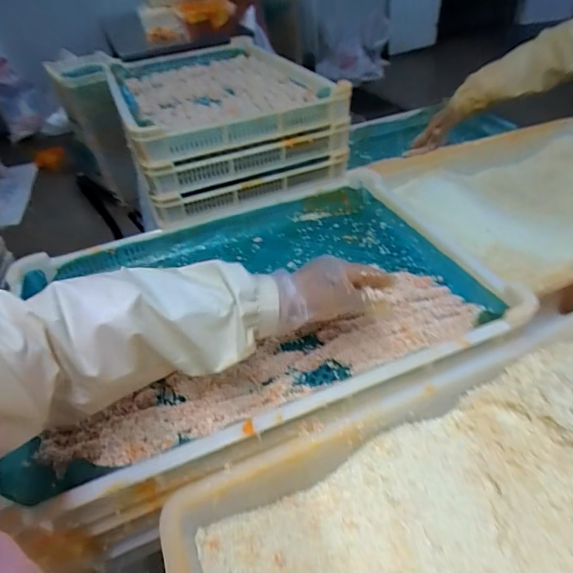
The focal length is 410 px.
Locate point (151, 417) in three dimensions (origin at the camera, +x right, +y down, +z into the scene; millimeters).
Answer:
(-146, 141, 442)

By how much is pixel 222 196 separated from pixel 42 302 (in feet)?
1.588

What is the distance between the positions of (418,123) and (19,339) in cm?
130.9

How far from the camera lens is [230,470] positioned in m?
0.403

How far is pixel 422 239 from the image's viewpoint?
2.092 ft

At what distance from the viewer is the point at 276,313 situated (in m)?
0.384

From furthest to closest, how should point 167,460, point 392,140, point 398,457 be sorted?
point 392,140
point 398,457
point 167,460

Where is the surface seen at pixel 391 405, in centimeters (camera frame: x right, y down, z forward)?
(11.2, 12.7, 43.5)

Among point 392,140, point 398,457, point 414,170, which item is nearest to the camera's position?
point 398,457

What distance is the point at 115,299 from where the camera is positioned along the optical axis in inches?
13.47

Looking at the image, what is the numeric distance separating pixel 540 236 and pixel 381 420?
515 millimetres

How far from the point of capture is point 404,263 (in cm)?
62.3

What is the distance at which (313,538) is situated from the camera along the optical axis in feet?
1.404

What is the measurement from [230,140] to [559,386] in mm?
619

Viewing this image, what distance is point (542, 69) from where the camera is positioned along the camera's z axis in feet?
3.322

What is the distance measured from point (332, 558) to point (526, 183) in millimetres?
857

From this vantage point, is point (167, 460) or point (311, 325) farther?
point (311, 325)

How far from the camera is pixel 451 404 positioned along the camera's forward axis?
1.566 ft

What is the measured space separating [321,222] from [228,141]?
0.738 ft

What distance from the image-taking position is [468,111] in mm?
1105

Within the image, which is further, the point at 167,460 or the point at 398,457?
the point at 398,457

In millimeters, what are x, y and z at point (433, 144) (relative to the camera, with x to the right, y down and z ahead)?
(423, -409, 1157)
